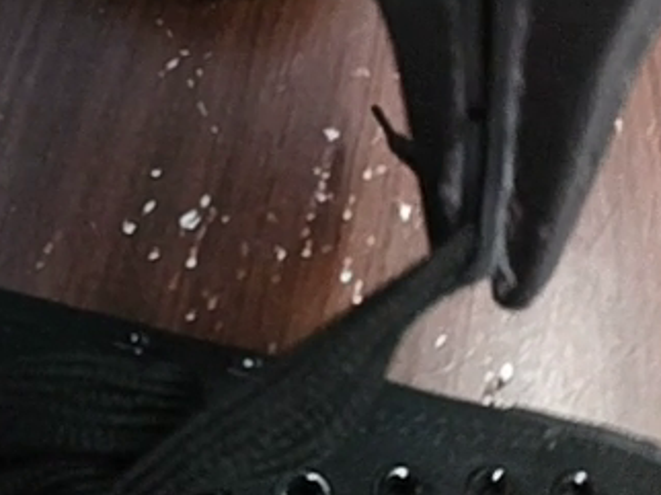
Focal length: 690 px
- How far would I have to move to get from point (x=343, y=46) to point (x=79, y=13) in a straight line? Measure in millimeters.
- Estimated: 81 mm.
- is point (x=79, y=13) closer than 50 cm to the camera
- Yes
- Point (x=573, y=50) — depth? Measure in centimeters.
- 5.8 cm or so.
